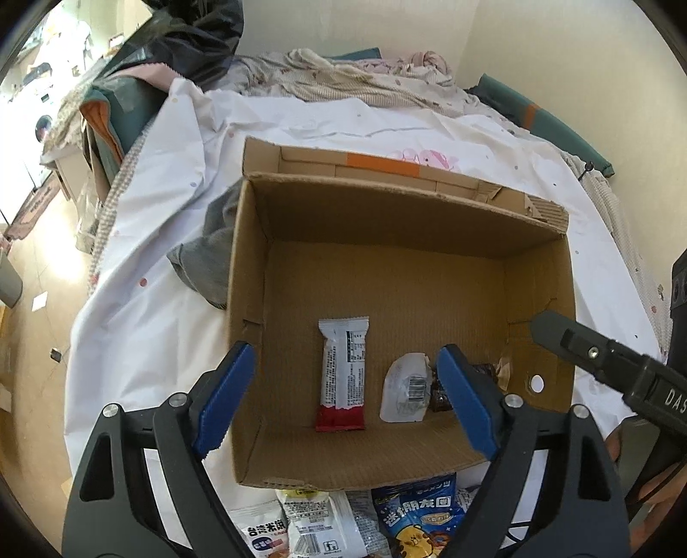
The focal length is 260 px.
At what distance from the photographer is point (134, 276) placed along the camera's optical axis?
9.62 inches

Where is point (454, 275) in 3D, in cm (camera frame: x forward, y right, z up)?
(26.5, 11.7, 0.0)

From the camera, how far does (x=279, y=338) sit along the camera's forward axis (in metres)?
0.22

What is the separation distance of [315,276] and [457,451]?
19.1 cm

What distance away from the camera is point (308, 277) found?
0.24 metres

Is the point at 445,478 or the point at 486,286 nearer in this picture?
the point at 445,478

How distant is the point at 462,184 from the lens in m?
0.34

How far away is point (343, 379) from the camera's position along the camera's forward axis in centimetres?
21.1

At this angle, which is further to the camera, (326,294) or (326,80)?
(326,80)

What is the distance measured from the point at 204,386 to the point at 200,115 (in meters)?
0.47

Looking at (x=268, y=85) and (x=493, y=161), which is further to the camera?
(x=268, y=85)

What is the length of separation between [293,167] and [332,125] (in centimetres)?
33.0

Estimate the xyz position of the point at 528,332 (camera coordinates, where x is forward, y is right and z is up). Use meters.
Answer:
(0.235, 0.200, -0.062)

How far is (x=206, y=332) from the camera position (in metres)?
0.23

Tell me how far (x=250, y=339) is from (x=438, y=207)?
0.16 metres

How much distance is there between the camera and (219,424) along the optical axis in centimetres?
7.1

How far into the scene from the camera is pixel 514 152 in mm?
571

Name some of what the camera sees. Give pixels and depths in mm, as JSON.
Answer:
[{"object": "bar", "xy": [343, 373], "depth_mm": 212}]
